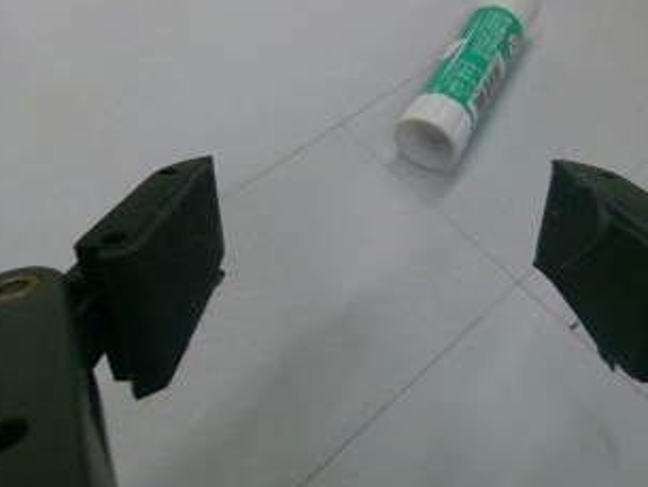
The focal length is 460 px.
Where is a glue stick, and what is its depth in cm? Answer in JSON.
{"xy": [464, 73], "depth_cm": 16.7}
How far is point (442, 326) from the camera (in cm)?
14.5
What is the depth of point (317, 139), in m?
0.185
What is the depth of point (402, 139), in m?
0.170
